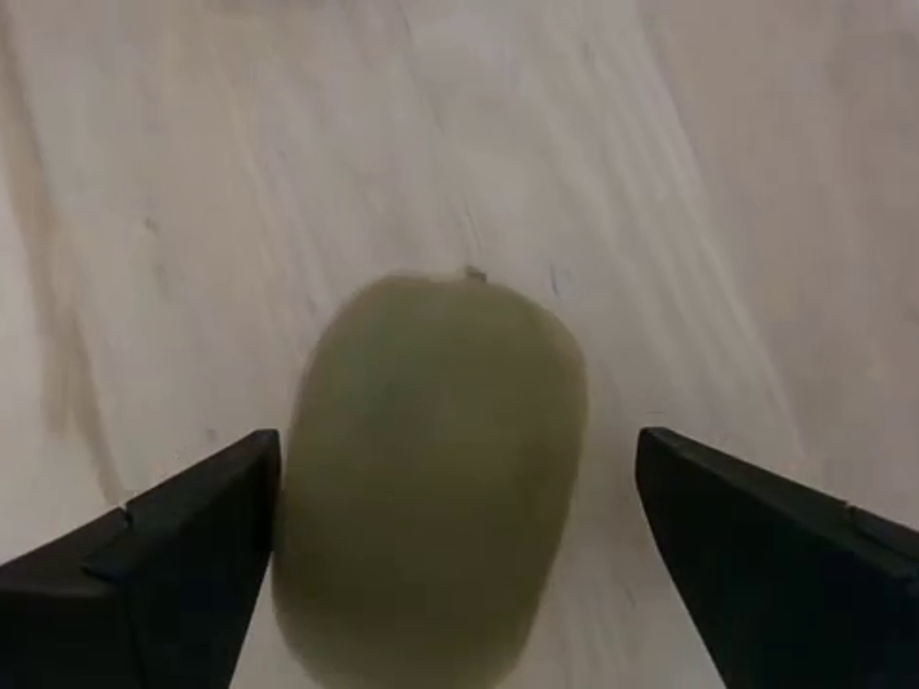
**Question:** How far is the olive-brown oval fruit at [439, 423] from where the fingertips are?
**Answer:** Approximately 21 mm.

